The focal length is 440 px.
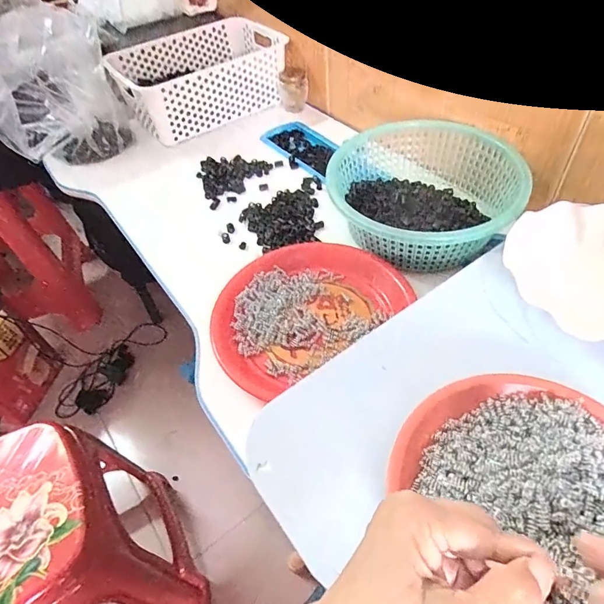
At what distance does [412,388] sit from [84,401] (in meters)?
1.017

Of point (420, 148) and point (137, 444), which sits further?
point (137, 444)

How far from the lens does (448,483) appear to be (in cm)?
30.7

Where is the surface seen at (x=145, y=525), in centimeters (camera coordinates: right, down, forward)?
(-33.9, 48.3, 95.0)

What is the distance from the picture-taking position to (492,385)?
1.159 ft

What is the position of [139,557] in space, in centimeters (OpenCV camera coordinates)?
(-26.3, 41.1, 70.8)

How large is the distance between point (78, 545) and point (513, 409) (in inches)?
22.09

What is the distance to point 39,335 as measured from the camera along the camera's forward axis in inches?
44.56

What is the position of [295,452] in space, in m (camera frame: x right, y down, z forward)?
(-0.005, 0.122, 0.357)

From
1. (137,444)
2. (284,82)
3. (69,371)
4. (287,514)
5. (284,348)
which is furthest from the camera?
(69,371)

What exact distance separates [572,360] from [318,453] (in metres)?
0.240

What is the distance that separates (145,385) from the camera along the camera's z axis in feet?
3.823

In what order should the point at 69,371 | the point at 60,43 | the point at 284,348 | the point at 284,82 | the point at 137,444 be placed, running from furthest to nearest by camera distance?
the point at 69,371 → the point at 137,444 → the point at 284,82 → the point at 60,43 → the point at 284,348

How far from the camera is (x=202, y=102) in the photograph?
2.463 feet

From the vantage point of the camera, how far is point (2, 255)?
1.298 m

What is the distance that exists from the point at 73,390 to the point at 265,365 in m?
0.881

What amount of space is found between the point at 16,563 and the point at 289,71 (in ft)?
2.827

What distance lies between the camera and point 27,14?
0.696m

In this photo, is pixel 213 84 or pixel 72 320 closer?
pixel 213 84

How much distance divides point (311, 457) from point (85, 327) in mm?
1047

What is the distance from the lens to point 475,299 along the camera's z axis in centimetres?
43.3

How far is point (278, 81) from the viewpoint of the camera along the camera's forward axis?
0.815 m

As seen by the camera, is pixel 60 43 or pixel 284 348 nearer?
pixel 284 348
